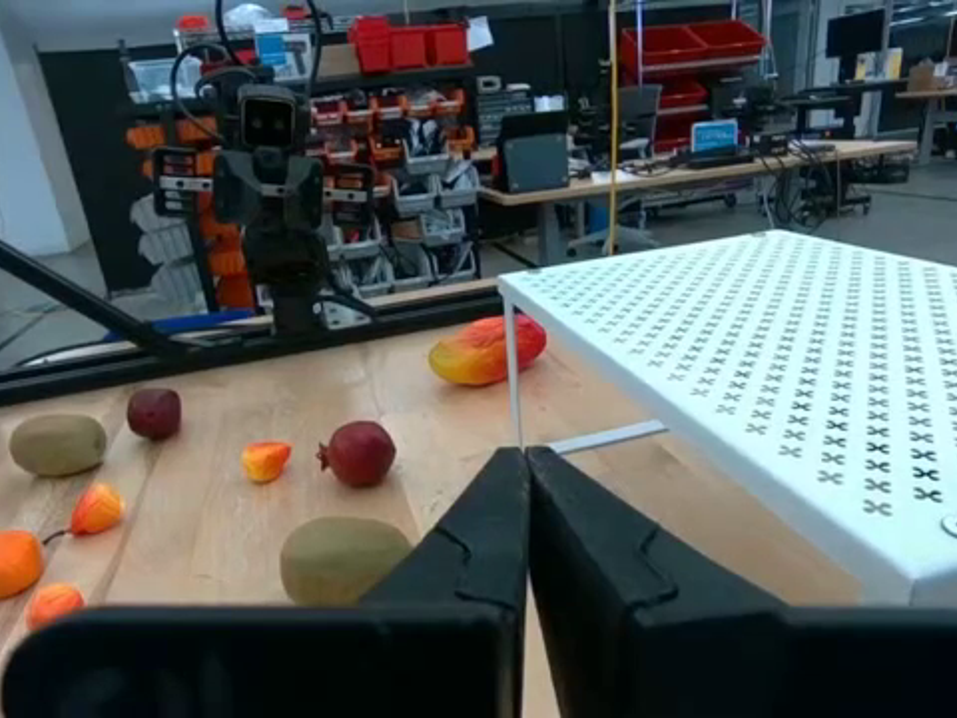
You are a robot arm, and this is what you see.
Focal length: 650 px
> A point further along the ray from the red fruit at pixel (359, 455) past the brown-green oval fruit at pixel (58, 439) lies on which side of the brown-green oval fruit at pixel (58, 439), right or left?
left
> Would a robot that believes the brown-green oval fruit at pixel (58, 439) is further right than the red fruit at pixel (359, 455) in this view be mistaken?
yes
